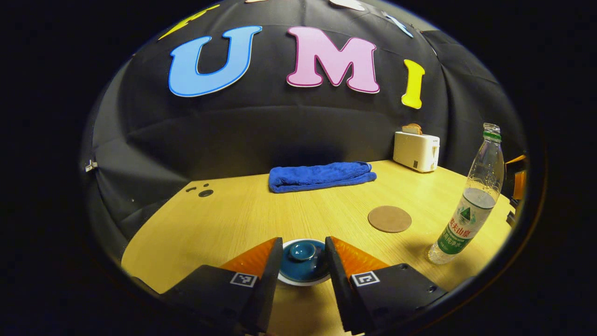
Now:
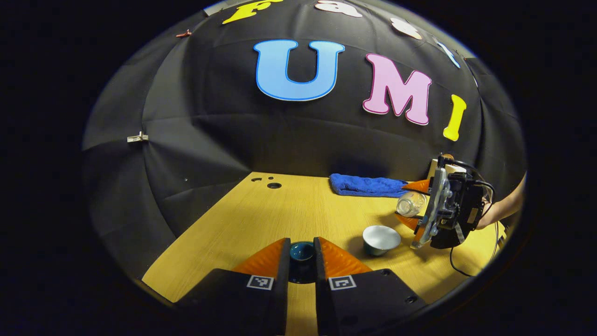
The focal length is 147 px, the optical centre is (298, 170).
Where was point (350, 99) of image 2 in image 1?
[271, 76]
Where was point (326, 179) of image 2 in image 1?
[267, 176]
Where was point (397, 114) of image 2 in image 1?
[335, 83]
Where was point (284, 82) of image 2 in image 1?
[194, 77]
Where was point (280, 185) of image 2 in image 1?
[212, 191]
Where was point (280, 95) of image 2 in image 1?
[190, 92]
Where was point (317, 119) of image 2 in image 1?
[235, 108]
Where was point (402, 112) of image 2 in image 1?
[341, 81]
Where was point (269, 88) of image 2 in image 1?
[180, 88]
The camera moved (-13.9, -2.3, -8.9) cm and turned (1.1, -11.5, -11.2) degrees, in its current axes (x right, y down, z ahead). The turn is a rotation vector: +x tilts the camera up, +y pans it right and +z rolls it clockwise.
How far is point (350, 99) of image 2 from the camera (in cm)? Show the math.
Match in image 1: (271, 76)
Lens distortion: too large to triangulate
Depth ≈ 46.1 cm
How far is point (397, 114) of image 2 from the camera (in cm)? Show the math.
Match in image 1: (335, 83)
Lens distortion: too large to triangulate
Depth ≈ 46.2 cm
